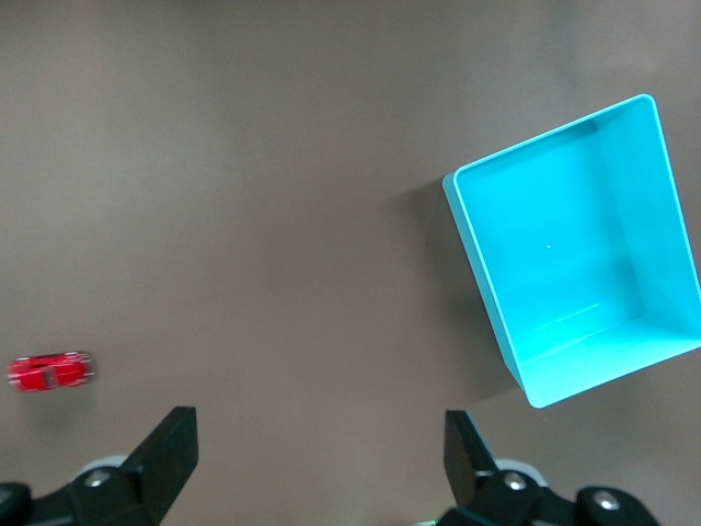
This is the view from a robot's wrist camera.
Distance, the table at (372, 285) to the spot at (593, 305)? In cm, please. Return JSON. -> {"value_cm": 28.8}
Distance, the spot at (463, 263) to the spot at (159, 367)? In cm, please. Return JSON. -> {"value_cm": 38.0}
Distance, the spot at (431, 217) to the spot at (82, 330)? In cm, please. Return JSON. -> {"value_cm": 42.2}
